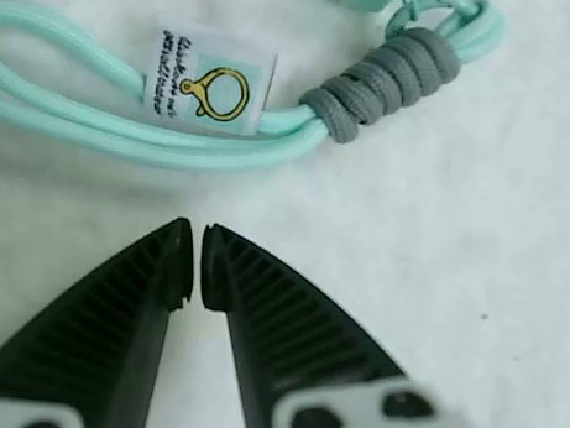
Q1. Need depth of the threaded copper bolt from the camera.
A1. not in view

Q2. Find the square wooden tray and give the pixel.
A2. square wooden tray not visible

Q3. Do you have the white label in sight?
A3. yep

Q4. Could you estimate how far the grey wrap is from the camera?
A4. 142 mm

